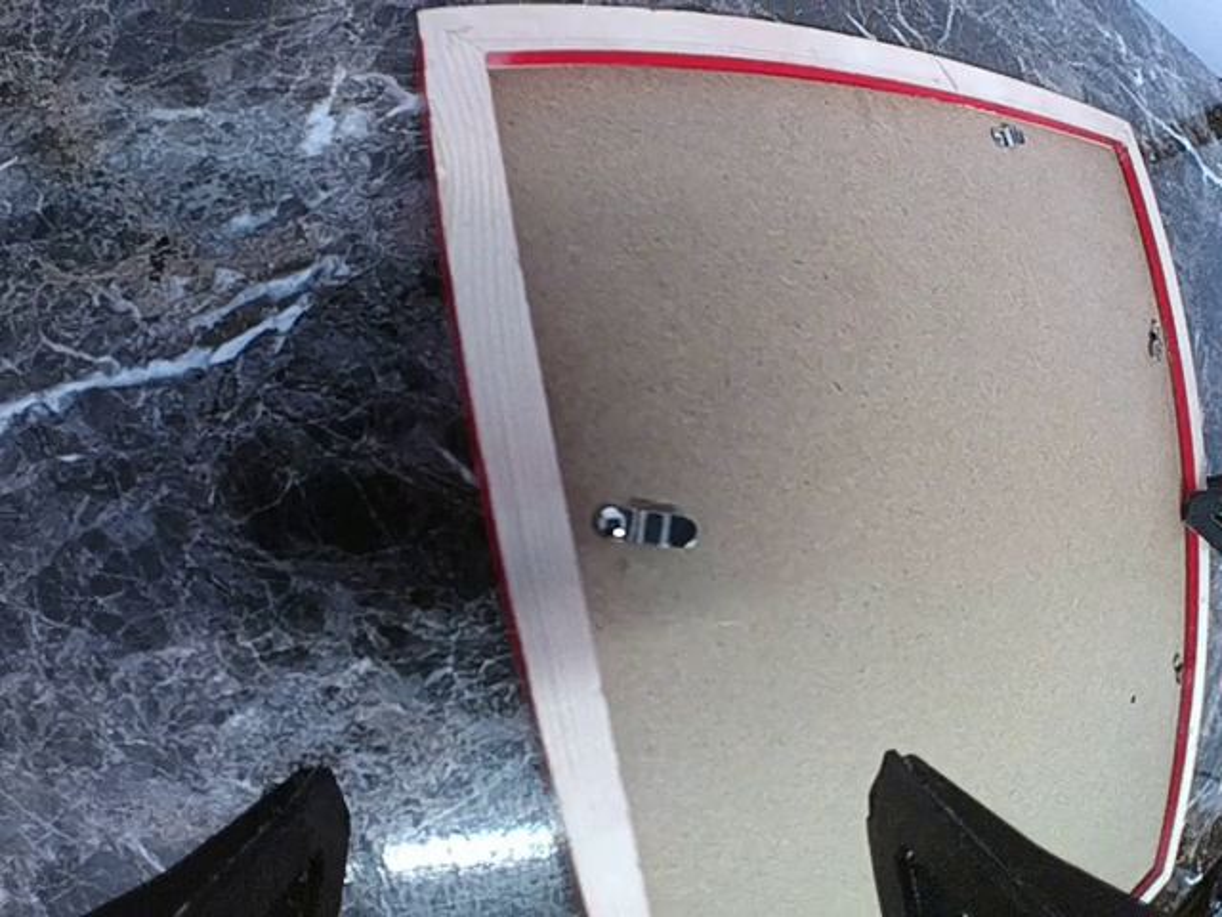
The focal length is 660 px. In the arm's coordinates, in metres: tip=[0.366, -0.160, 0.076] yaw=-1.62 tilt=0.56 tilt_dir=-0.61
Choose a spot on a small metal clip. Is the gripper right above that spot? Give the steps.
Small metal clip: pixel (642, 524)
Where the gripper would land: (540, 717)
Gap right in the image: about 0.027 m
Gap up in the image: about 0.041 m
Image right, in the arm's axes = (cos(yaw), sin(yaw)) = (cos(-1.62), sin(-1.62)) = (-0.049, -0.999)
Image up, in the arm's axes = (-sin(yaw), cos(yaw)) = (0.999, -0.049)
Move = gap right * image right + gap up * image up = 0.027 * (-0.049, -0.999) + 0.041 * (0.999, -0.049) = (0.040, -0.029) m
Goal = tip + move = (0.366, -0.160) + (0.040, -0.029) = (0.406, -0.189) m
Distance to move = sqrt(0.040^2 + (-0.029)^2) = 0.049 m
Lined up (within 0.02 m)? 0.049 >= 0.02, so no
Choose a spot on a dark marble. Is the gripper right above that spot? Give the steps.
Dark marble: pixel (249, 572)
Where the gripper would land: (540, 717)
Gap right in the image: about -0.065 m
Gap up in the image: about 0.032 m
Image right, in the arm's axes = (cos(yaw), sin(yaw)) = (cos(-1.62), sin(-1.62)) = (-0.049, -0.999)
Image up, in the arm's axes = (-sin(yaw), cos(yaw)) = (0.999, -0.049)
Move = gap right * image right + gap up * image up = -0.065 * (-0.049, -0.999) + 0.032 * (0.999, -0.049) = (0.035, 0.063) m
Goal = tip + move = (0.366, -0.160) + (0.035, 0.063) = (0.401, -0.097) m
Distance to move = sqrt(0.035^2 + 0.063^2) = 0.072 m
Lined up (within 0.02 m)? 0.072 >= 0.02, so no
